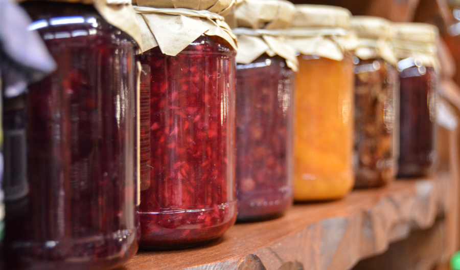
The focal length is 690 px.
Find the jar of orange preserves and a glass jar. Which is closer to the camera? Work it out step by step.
Jar of orange preserves: pixel (322, 103), depth ≈ 52.3 cm
Glass jar: pixel (187, 145), depth ≈ 39.1 cm
Comparison: 39.1 < 52.3
Answer: glass jar
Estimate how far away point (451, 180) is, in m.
0.708
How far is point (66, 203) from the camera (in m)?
0.337
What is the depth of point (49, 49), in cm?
33.4
